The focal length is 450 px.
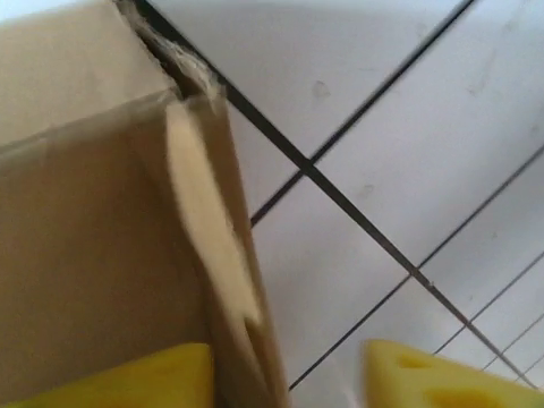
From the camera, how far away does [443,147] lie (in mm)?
167

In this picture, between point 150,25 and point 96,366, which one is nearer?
point 150,25

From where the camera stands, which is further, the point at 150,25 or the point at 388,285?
the point at 388,285

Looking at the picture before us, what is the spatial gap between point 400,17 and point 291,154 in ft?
0.161

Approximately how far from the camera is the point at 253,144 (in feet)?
0.414

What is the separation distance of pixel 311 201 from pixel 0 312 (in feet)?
0.311

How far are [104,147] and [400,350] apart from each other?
0.077 m

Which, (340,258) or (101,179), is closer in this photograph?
(101,179)

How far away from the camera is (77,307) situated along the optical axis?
0.125 m

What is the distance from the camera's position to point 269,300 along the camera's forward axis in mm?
172

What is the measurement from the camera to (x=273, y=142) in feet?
0.424

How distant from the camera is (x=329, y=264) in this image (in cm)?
17.6

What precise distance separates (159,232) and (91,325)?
35mm

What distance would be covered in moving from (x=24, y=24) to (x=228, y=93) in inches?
1.84

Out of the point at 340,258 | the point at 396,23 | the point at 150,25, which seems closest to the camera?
the point at 150,25

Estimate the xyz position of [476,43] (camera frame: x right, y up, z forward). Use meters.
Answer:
(0.066, 0.052, 0.143)

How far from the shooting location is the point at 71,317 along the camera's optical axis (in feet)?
0.414

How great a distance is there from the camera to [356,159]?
14.9 cm

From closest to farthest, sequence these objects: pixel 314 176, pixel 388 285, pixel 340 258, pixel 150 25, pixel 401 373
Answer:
pixel 401 373
pixel 150 25
pixel 314 176
pixel 340 258
pixel 388 285

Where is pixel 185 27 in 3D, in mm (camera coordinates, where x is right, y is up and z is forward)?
(-19, 39, 99)

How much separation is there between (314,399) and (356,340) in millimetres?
45

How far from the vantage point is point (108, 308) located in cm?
13.1

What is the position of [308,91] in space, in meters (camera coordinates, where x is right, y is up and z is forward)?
(0.010, 0.031, 0.124)
